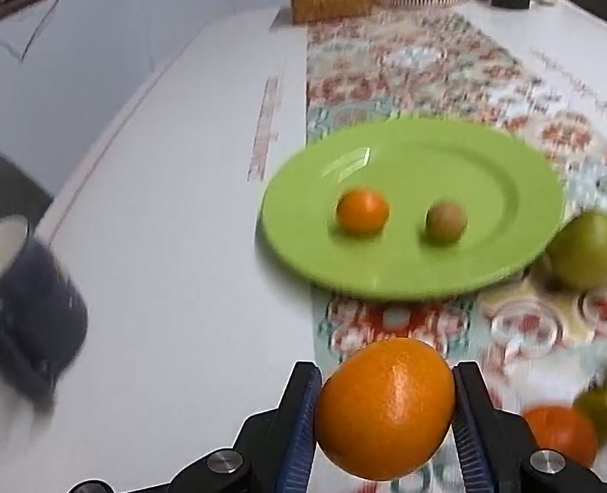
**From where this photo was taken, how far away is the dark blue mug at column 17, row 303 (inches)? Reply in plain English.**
Its depth is about 9.6 inches.

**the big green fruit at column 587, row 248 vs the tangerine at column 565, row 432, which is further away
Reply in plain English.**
Farther: the big green fruit

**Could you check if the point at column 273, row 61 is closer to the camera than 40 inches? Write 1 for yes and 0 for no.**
1

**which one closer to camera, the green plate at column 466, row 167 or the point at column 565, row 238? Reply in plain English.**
It looks like the point at column 565, row 238 is nearer.

